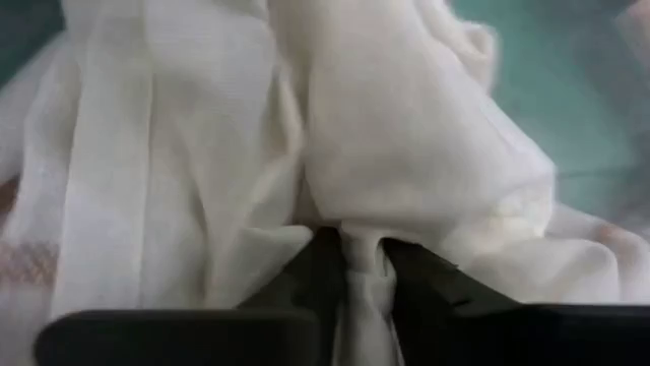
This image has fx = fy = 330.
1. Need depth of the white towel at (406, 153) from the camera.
9.7 centimeters
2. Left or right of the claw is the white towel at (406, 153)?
right
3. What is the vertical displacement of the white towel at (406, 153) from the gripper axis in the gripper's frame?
up: 3.0 centimeters
